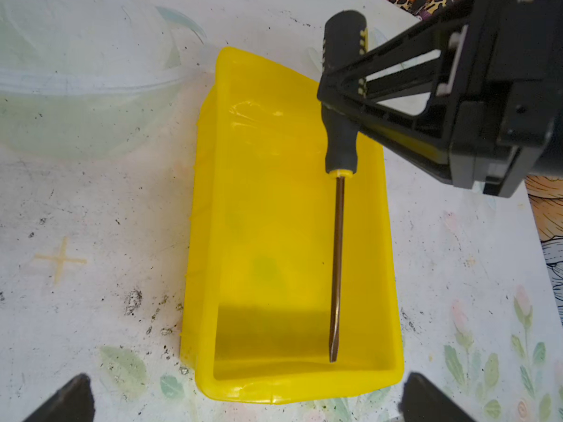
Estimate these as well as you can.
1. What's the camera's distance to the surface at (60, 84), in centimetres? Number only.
23.6
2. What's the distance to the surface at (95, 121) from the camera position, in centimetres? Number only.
24.3
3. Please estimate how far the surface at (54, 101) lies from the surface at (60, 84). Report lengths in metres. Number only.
0.016
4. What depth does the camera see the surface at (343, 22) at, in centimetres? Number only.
19.8
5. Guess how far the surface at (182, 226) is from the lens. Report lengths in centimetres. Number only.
26.1
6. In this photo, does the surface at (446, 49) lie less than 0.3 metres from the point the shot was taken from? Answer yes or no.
Yes.
